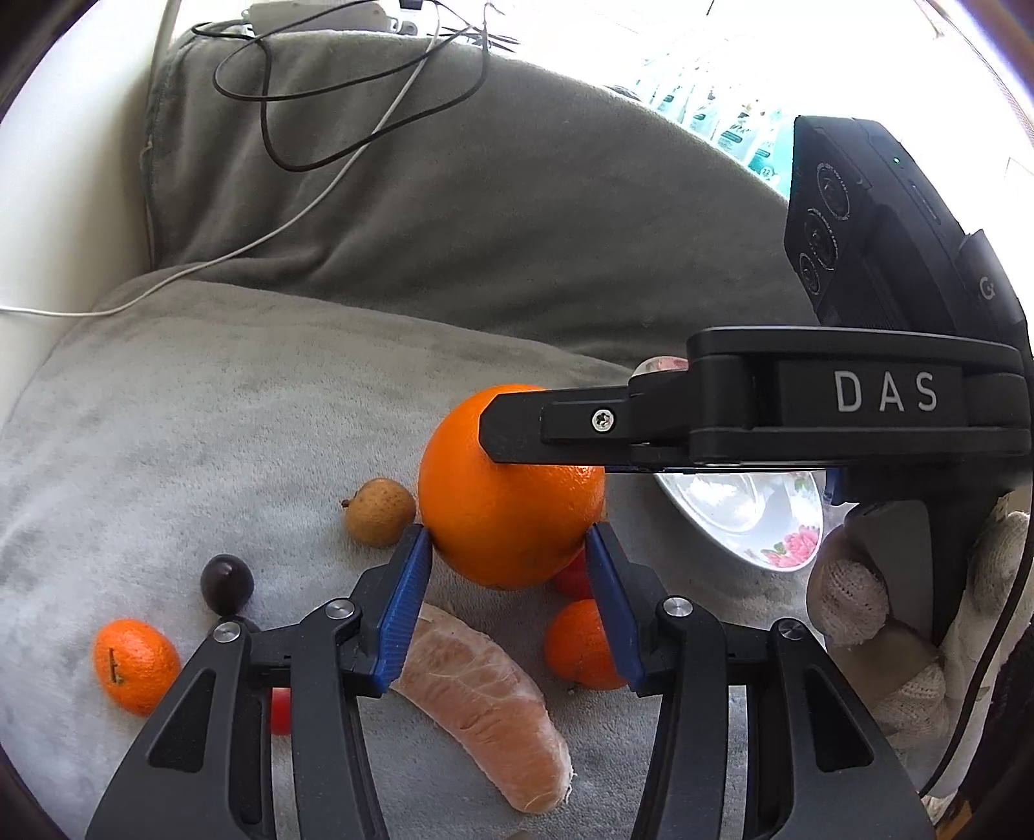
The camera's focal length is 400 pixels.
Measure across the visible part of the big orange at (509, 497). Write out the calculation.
True span ≈ 5.8 cm
Edge pixels: (446, 416), (563, 566)
Span in the image = √((563 − 446)² + (566 − 416)²) = 190 px
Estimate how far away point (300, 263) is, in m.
0.251
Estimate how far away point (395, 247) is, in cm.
25.4
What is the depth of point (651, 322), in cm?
31.3
